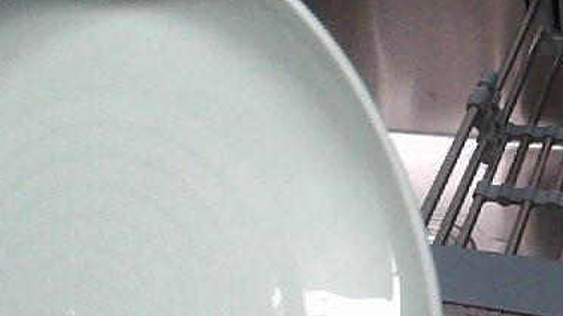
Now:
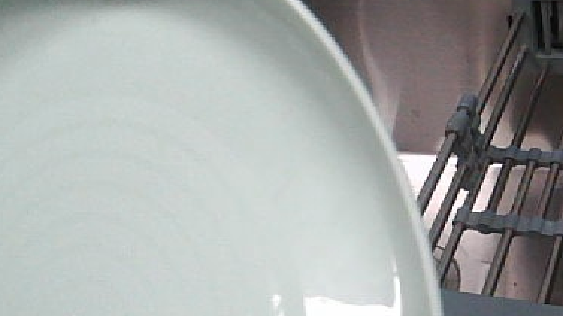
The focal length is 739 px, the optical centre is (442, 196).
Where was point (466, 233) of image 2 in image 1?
[486, 205]
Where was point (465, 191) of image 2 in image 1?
[484, 165]
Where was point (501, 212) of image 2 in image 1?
[519, 185]
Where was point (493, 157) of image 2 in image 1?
[511, 133]
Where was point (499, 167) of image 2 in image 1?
[517, 144]
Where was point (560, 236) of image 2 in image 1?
out of view
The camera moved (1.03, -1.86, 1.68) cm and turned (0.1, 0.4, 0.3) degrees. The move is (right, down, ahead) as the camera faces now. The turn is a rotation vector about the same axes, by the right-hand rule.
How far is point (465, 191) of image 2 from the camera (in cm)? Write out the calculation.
Match in image 1: (484, 165)
Lens distortion: small
Corrected for the turn = (484, 165) rotated by (-0.1, -0.4, -0.3) degrees = (479, 166)
Parallax in y = 166 - 191 = -25 px
Pixels from centre = 166 - 196 = -30 px
Depth = (focal length * move down - pixels from centre * move ahead) / parallax = (739 * (-1.86) - (-30) * 1.68) / (-25) = (-1374.54 - (-50.4)) / (-25) = -1324.14 / (-25) = 53.0 cm
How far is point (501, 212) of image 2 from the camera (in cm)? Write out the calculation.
Match in image 1: (519, 185)
Lens distortion: small
Corrected for the turn = (519, 185) rotated by (-0.1, -0.4, -0.3) degrees = (514, 186)
Parallax in y = 186 - 212 = -26 px
Pixels from centre = 186 - 196 = -10 px
Depth = (focal length * move down - pixels from centre * move ahead) / parallax = (739 * (-1.86) - (-10) * 1.68) / (-26) = (-1374.54 - (-16.8)) / (-26) = -1357.74 / (-26) = 52.2 cm
